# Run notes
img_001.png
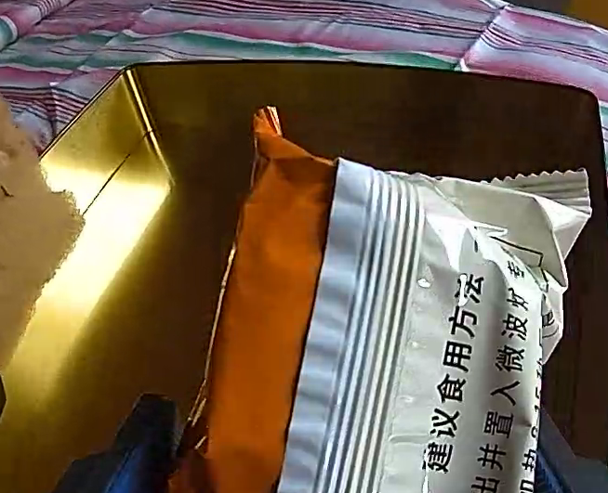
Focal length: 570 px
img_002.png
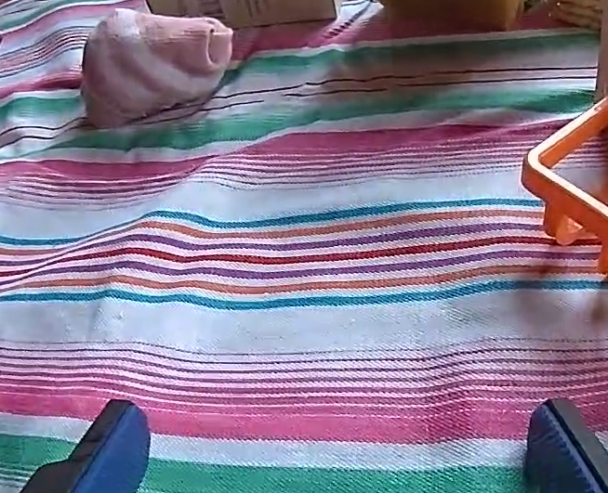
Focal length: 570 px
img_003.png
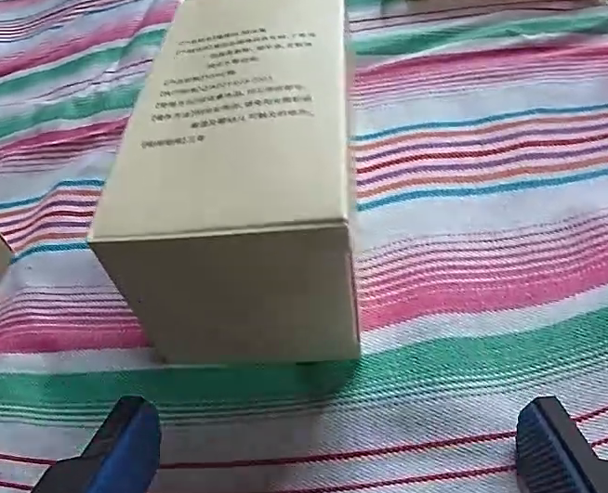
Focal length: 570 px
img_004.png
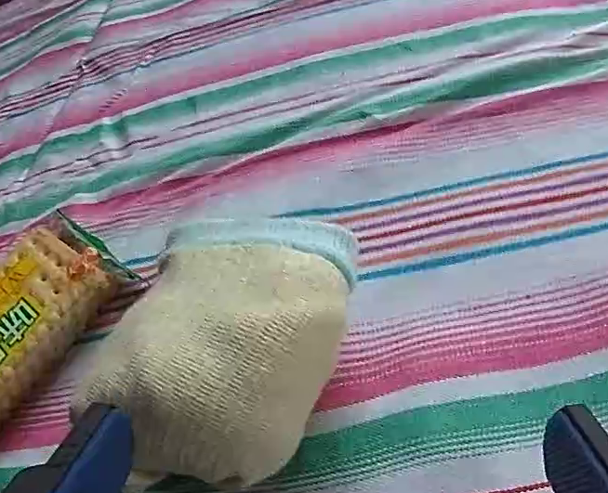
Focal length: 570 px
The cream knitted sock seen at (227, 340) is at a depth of 114 mm.
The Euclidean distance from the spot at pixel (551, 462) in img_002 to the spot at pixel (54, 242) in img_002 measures 175 mm.
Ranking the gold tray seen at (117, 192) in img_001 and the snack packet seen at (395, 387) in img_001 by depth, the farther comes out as the gold tray.
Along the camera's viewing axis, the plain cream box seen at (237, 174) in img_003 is 107 mm out.
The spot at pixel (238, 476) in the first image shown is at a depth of 81 mm.
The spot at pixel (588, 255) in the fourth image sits 153 mm from the camera.
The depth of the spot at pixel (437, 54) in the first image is 377 mm.
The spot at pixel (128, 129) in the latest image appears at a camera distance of 263 mm.
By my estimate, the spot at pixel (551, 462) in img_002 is 97 mm from the camera.
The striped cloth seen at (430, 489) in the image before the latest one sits 113 mm from the camera.
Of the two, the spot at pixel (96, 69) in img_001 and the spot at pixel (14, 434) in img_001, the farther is the spot at pixel (96, 69) in img_001.
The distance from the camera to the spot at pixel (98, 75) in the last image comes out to 311 mm.
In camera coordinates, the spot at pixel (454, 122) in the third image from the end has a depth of 187 mm.
